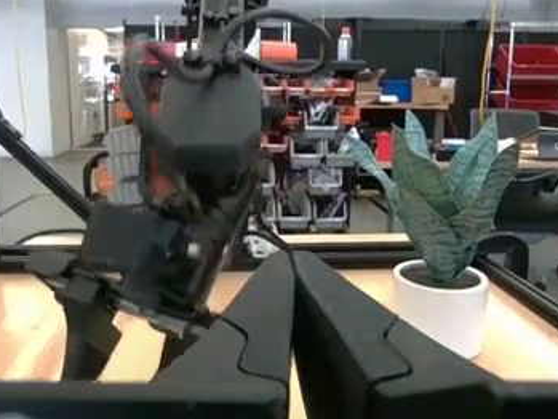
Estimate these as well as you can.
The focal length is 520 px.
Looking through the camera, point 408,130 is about 0.52 meters away.
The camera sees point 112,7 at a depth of 4.70 meters.
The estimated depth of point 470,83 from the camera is 3.78 meters.
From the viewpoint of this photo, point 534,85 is 3.73 meters away.
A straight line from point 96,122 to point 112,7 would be 1.11 meters long.
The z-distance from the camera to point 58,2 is 4.63 meters.
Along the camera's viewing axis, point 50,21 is 4.65 meters out.
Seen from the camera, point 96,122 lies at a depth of 4.83 meters.
